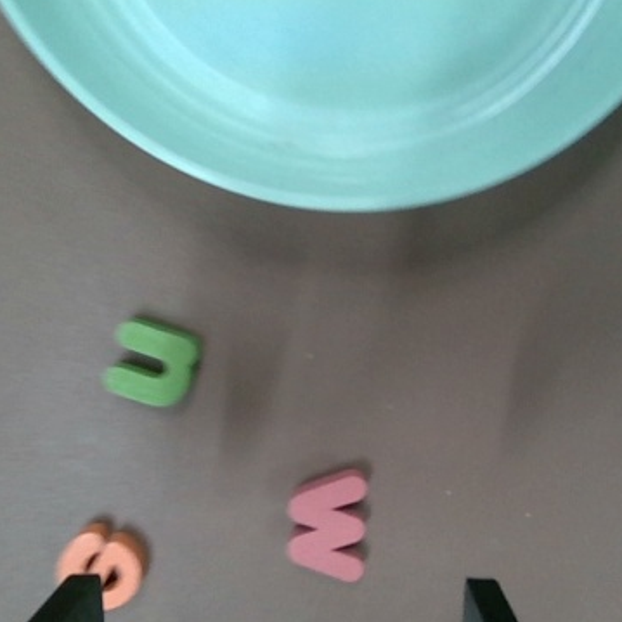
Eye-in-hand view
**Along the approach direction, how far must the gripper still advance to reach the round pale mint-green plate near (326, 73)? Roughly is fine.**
4 cm more.

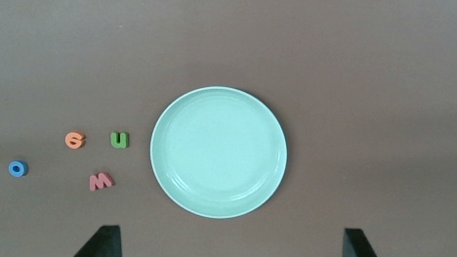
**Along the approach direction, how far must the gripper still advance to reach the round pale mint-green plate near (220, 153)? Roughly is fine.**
40 cm more.

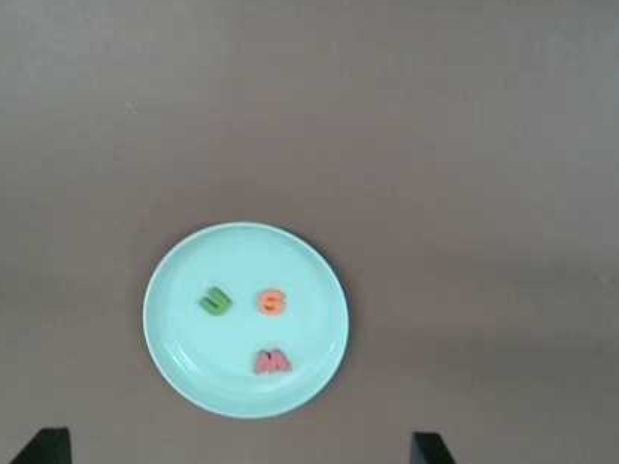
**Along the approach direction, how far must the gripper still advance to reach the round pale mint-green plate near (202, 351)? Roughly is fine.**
41 cm more.

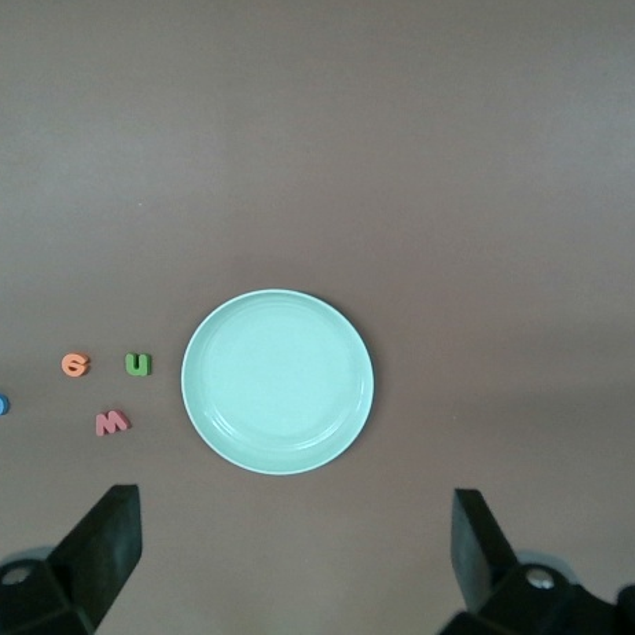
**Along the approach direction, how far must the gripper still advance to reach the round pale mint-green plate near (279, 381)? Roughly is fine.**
40 cm more.

